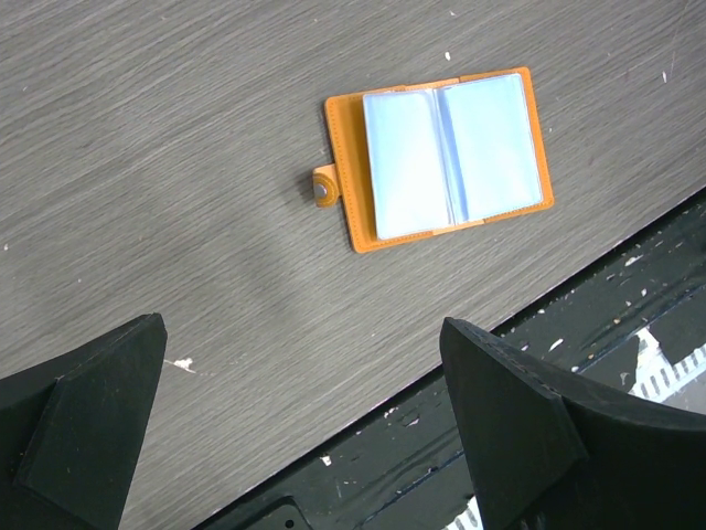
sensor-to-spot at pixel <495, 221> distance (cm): 36
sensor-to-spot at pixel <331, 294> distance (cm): 33
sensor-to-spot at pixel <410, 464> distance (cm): 35
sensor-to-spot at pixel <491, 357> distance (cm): 11
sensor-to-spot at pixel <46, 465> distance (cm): 8
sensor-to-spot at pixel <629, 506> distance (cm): 7
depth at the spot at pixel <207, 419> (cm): 31
